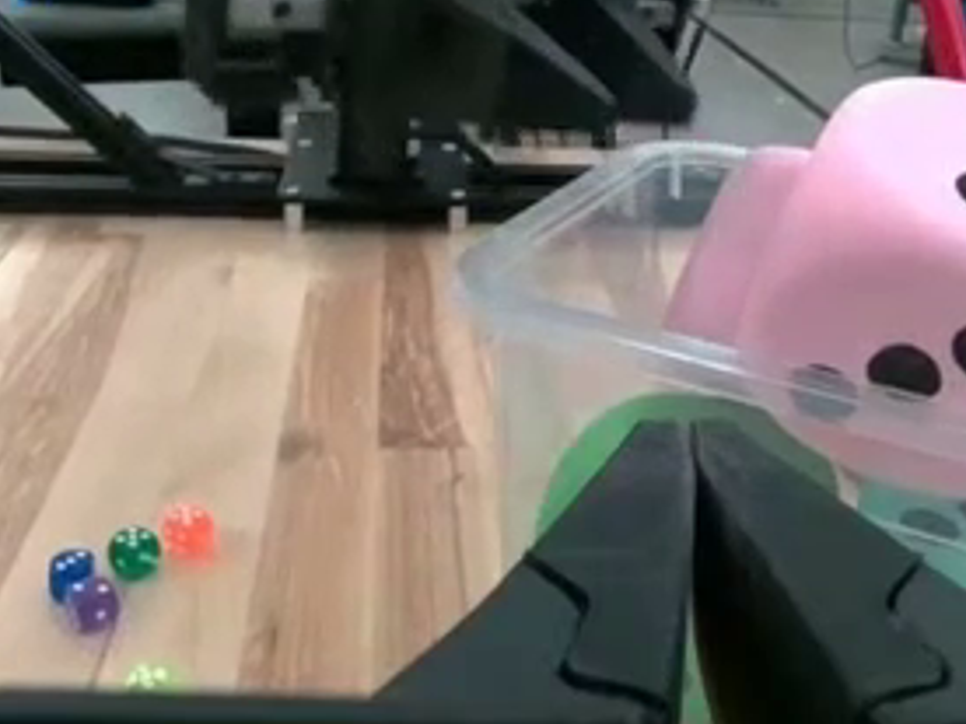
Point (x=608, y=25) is 21.4 centimeters above the table.
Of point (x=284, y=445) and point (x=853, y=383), point (x=853, y=383) is higher.
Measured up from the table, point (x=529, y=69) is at 20.8 centimeters.
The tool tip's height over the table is 22.2 centimeters.
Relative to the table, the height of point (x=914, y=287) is 18.4 centimeters.
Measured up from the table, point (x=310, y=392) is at 0.0 centimeters.
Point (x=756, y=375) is 15.3 centimeters above the table.
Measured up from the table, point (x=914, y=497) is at 12.5 centimeters.
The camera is 28.0 centimeters above the table.
